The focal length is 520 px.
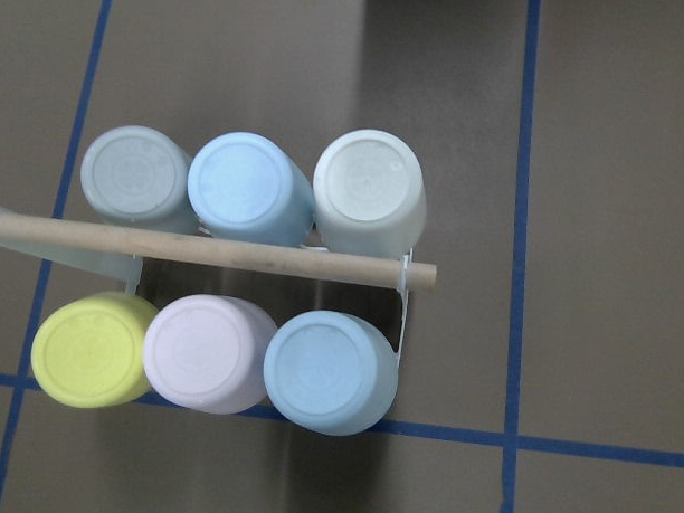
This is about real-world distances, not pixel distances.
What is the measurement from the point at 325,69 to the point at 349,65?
0.02m

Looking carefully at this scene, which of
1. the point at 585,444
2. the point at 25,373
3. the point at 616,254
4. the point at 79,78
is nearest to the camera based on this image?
the point at 585,444

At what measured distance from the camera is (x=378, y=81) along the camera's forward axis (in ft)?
1.49

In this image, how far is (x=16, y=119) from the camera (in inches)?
19.03

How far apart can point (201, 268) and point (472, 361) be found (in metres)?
0.23

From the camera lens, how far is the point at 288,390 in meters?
0.25

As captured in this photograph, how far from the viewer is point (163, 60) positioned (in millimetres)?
480

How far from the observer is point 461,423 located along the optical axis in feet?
1.28

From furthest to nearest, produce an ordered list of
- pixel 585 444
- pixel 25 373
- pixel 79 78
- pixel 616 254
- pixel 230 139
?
pixel 79 78 → pixel 25 373 → pixel 616 254 → pixel 585 444 → pixel 230 139

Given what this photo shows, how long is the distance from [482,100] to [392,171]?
21.4cm

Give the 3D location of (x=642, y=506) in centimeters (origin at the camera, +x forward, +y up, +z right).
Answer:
(36.8, -17.9, 21.4)

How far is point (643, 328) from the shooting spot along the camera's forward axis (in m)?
0.39

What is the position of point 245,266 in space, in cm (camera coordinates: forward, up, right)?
(25.6, -0.5, -4.8)

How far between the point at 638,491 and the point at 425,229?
0.24 metres

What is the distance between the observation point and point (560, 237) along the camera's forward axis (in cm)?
41.2

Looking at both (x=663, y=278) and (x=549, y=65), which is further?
(x=549, y=65)

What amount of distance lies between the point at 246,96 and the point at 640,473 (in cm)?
43.6

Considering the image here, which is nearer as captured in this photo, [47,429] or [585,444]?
[585,444]

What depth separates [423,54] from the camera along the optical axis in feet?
1.49

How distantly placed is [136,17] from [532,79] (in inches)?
14.56

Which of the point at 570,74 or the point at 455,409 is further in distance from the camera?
the point at 570,74

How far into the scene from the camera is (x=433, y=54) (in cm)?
45.4

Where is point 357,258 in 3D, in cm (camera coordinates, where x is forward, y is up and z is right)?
(24.9, -0.1, 0.7)
